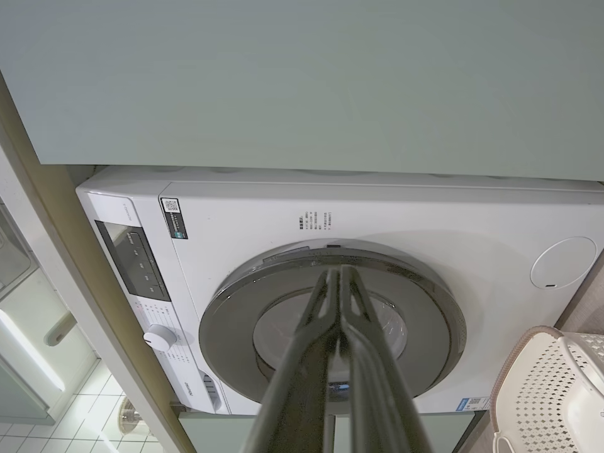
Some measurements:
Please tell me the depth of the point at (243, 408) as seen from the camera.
Somewhere near 761 mm.
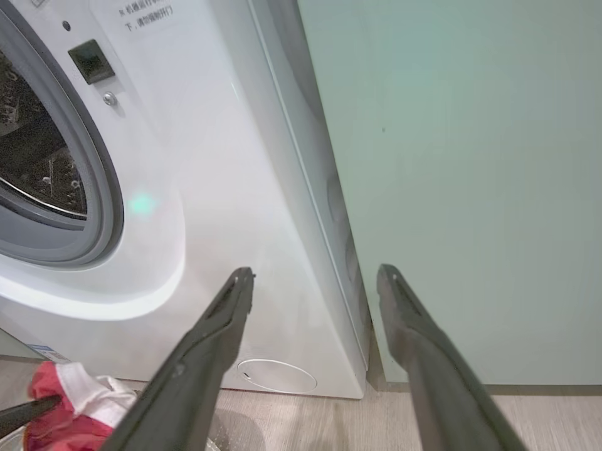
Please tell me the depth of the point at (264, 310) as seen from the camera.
Somewhere near 312 mm.
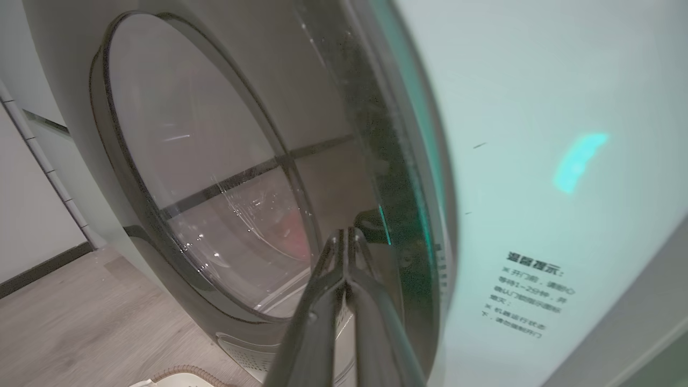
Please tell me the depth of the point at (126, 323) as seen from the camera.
Somewhere near 687 mm.
